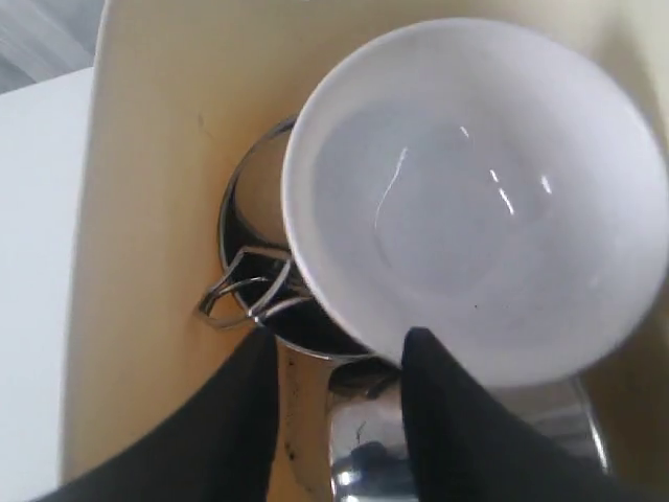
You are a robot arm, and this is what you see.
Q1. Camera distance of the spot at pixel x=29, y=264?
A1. 326 mm, roughly.

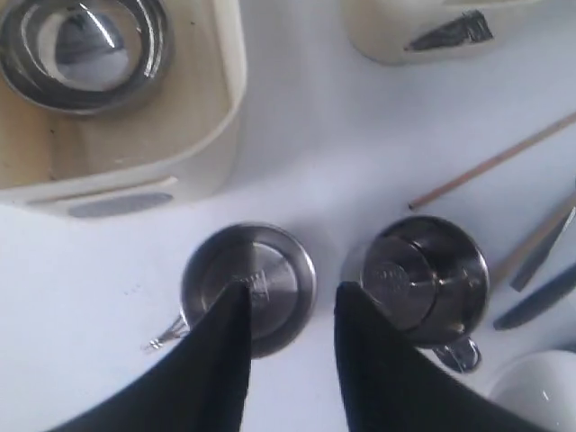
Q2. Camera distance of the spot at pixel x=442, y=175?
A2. 383 mm, roughly.

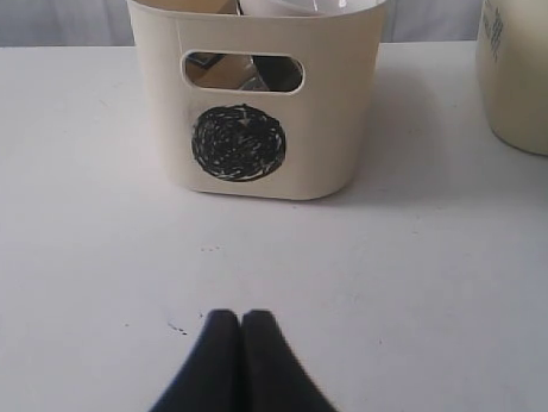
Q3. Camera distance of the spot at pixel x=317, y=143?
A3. 403 mm, roughly.

